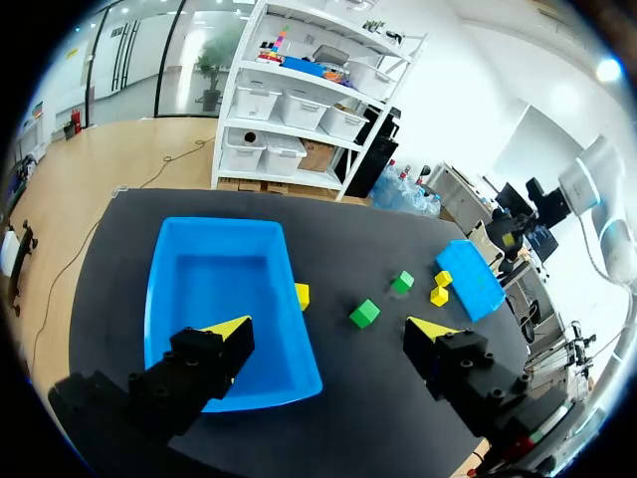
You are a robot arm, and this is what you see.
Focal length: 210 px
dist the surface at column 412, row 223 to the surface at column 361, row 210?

approx 19.9cm

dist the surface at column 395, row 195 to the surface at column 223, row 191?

approx 174.5cm

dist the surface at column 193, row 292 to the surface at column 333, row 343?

approx 21.1cm

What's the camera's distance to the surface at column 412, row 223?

About 63.1cm from the camera.

